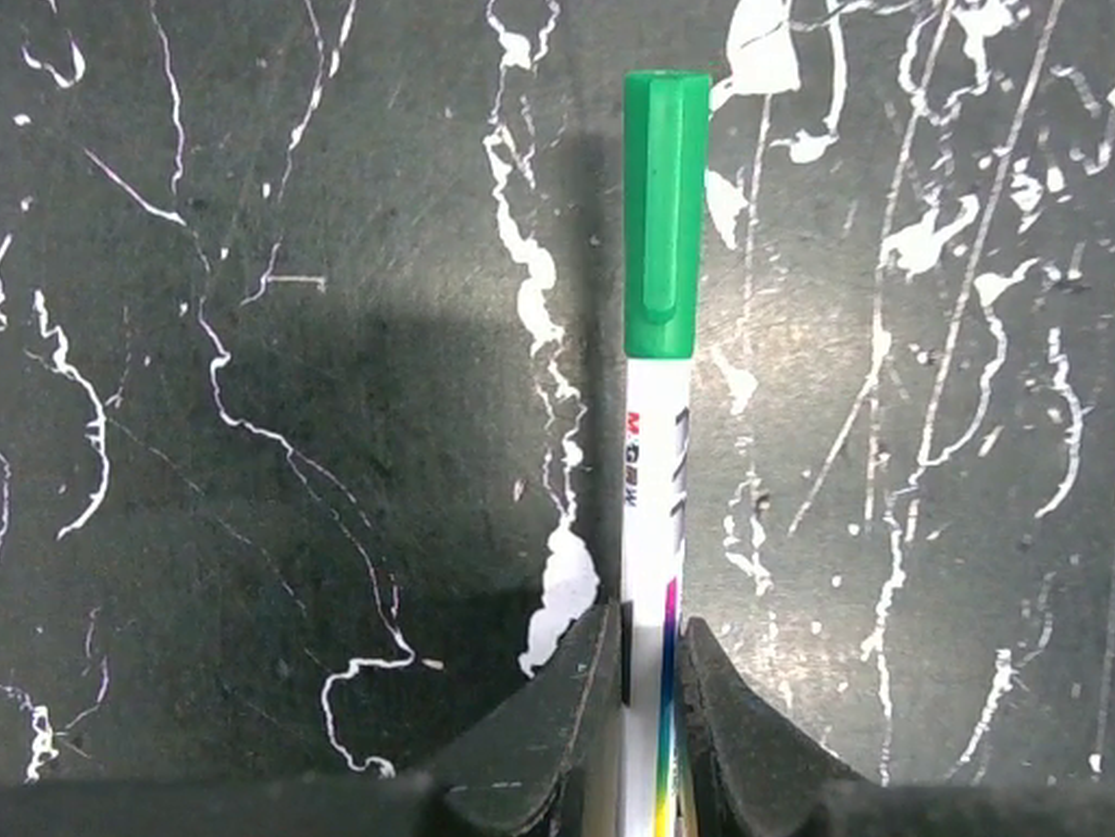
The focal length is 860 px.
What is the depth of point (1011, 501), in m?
0.183
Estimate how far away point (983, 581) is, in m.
0.185
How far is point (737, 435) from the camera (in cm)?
16.8
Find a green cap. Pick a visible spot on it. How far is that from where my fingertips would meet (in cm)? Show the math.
Where the fingertips would meet: at (648, 631), depth: about 14.9 cm
Green cap: at (666, 103), depth: about 11.5 cm
Ahead = object depth - fingertip depth = 11.5 - 14.9 = -3.4 cm
Right of the fingertips: about 0.3 cm
Down from the fingertips: about -7.6 cm
Distance = sqrt(ahead^2 + right^2 + down^2) = sqrt((-3.4)^2 + 0.3^2 + (-7.6)^2) = 8.3 cm
